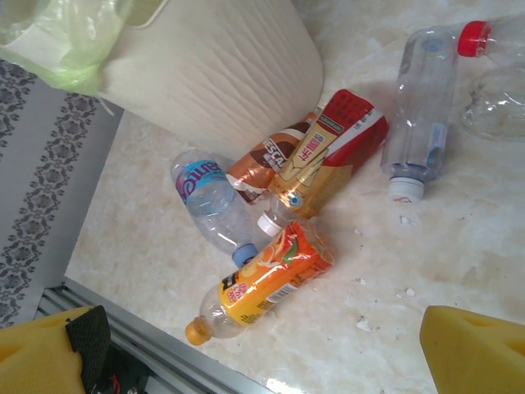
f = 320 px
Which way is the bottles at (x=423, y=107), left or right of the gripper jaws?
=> Right
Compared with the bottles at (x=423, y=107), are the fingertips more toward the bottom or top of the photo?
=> Bottom
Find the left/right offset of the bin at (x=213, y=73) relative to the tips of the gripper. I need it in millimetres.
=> 48 millimetres to the left
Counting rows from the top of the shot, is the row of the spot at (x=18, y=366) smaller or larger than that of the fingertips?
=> Larger
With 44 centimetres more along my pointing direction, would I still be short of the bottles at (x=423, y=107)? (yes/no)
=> No
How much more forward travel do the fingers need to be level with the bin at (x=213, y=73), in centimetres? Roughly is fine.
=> Around 27 centimetres
